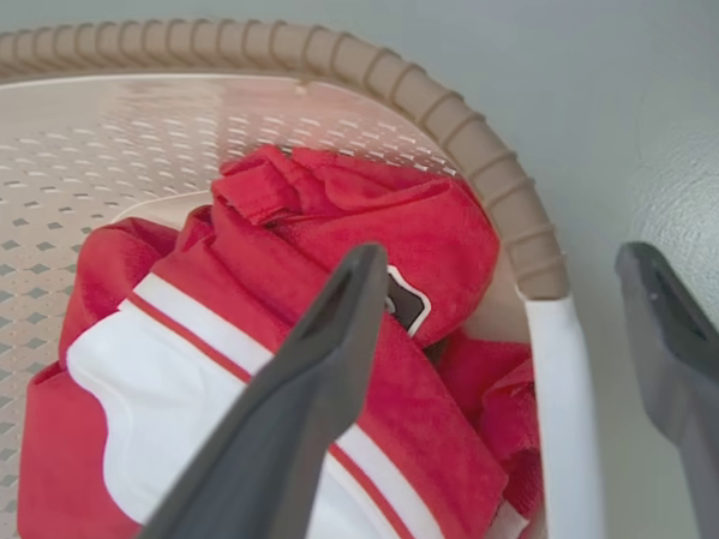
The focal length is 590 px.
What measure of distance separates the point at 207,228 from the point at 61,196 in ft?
0.252

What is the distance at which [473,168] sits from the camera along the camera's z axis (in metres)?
0.102

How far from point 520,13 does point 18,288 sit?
24.0 centimetres

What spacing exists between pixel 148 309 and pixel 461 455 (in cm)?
11.7

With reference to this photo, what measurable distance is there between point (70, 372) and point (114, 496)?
49 millimetres

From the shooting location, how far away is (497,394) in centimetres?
20.4

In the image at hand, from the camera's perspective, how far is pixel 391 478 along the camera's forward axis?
0.188 metres

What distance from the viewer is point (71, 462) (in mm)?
260

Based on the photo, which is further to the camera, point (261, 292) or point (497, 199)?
point (261, 292)

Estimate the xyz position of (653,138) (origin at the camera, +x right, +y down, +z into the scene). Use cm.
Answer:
(11.2, -5.0, 20.7)

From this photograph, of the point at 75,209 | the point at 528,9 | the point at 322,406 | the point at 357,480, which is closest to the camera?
the point at 322,406

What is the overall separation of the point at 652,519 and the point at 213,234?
0.197 metres

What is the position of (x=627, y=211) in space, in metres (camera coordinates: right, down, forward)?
(0.103, -0.021, 0.213)

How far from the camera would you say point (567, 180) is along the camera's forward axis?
0.727 feet

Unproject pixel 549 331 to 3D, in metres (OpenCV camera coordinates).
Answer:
(0.032, 0.011, 0.096)

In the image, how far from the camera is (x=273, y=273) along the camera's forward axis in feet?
0.689

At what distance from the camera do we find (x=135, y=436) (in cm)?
23.5

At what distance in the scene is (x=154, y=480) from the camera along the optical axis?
0.234 meters

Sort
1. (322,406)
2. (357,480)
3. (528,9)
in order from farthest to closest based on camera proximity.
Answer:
1. (528,9)
2. (357,480)
3. (322,406)

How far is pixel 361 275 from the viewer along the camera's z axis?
0.101 meters

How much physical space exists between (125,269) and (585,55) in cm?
19.5

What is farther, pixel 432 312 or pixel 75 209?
pixel 75 209

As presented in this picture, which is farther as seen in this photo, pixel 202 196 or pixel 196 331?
pixel 202 196
